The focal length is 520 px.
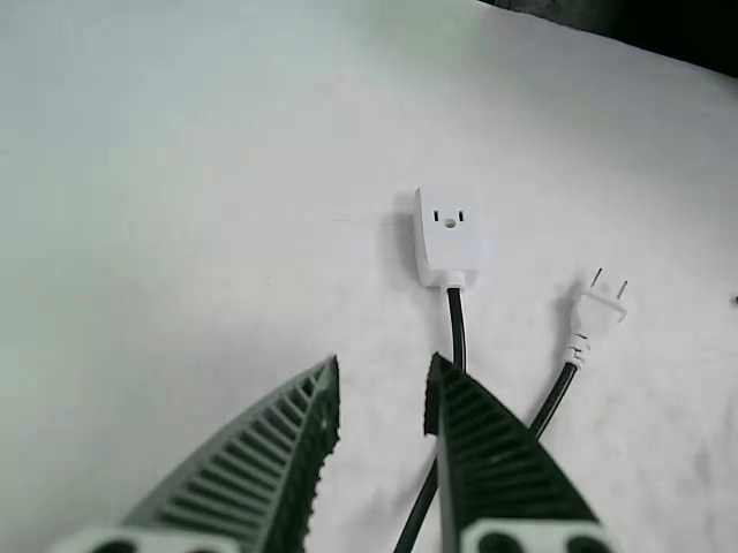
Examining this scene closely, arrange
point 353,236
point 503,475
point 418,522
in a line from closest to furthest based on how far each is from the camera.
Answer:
point 503,475 < point 418,522 < point 353,236

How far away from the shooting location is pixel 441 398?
0.377 feet

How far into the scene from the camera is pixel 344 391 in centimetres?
19.6

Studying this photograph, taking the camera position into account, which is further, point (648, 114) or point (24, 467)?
point (648, 114)

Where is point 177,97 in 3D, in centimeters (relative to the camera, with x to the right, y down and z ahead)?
(-9.1, -8.8, 26.4)

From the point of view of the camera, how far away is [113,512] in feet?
0.560

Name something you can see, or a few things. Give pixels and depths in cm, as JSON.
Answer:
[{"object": "white single outlet socket", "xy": [446, 234], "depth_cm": 21.5}, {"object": "loose two-prong plug", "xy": [601, 304], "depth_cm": 22.3}]

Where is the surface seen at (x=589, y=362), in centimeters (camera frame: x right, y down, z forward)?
(9.3, 3.6, 21.0)

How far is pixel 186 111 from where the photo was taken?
26.0 centimetres

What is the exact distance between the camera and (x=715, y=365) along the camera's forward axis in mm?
213

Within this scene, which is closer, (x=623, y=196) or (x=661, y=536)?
(x=661, y=536)

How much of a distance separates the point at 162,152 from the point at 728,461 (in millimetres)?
268

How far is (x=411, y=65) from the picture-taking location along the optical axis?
289mm

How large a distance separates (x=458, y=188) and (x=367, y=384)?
0.302 ft

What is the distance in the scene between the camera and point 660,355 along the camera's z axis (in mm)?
213

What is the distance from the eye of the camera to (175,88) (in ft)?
0.876

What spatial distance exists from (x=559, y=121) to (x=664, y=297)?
0.106 metres

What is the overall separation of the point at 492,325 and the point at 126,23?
25.2cm
